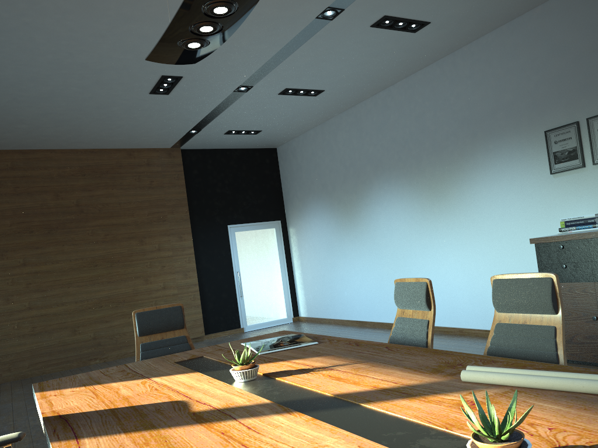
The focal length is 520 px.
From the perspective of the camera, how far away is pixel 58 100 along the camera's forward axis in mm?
6512

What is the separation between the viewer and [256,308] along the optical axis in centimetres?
1052

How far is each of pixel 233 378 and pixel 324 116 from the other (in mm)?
7070

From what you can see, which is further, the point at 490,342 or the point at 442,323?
the point at 442,323

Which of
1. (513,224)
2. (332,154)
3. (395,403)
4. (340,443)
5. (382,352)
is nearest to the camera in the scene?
(340,443)

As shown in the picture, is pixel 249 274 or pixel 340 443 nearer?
pixel 340 443

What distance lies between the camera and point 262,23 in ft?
16.9

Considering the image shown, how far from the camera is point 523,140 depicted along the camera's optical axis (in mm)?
5945

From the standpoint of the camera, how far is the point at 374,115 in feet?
26.8

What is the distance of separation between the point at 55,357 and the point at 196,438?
7.80 meters

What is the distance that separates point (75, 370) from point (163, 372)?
629 centimetres

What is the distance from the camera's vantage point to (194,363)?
3.19 metres

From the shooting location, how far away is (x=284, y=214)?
36.0 feet

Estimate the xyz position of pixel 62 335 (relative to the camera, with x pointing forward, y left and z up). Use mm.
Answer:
(8610, 3932, -1463)

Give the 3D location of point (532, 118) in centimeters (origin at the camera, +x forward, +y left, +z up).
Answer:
(582, -263, 146)

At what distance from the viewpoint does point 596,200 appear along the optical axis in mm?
5300

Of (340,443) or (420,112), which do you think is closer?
(340,443)

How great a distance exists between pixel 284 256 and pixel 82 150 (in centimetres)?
437

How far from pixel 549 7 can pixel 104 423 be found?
586 centimetres

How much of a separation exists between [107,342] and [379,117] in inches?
233

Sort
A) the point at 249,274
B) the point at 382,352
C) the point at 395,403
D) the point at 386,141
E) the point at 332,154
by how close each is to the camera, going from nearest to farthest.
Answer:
the point at 395,403 < the point at 382,352 < the point at 386,141 < the point at 332,154 < the point at 249,274

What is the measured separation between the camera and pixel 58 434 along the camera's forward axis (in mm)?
2019

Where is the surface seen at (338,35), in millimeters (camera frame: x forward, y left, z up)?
(5696, -434, 2337)
